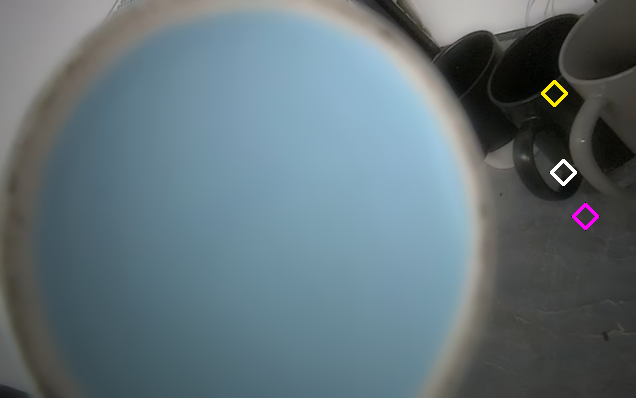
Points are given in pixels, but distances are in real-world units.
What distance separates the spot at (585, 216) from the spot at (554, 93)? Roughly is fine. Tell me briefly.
Straight line: 10 cm.
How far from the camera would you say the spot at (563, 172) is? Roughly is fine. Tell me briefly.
Estimated at 44 cm.
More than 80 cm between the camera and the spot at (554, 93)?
No
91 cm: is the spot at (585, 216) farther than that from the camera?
No
